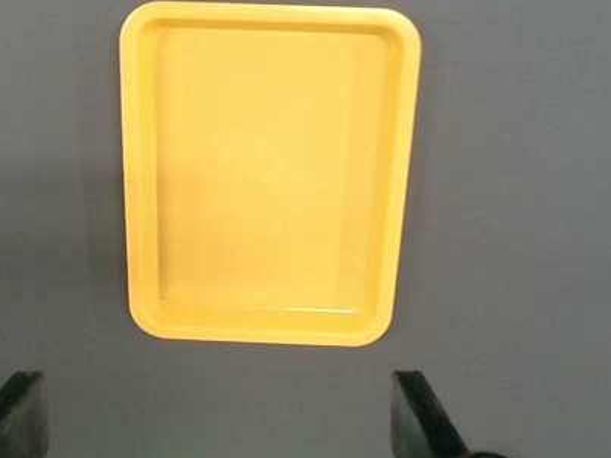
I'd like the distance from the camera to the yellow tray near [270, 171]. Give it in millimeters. 578 mm
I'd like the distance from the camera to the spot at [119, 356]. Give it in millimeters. 647 mm
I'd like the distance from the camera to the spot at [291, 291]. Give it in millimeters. 627 mm
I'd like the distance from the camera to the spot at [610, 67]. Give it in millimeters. 562 mm
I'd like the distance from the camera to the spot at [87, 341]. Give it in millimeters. 638 mm
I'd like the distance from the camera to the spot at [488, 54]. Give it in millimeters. 550 mm
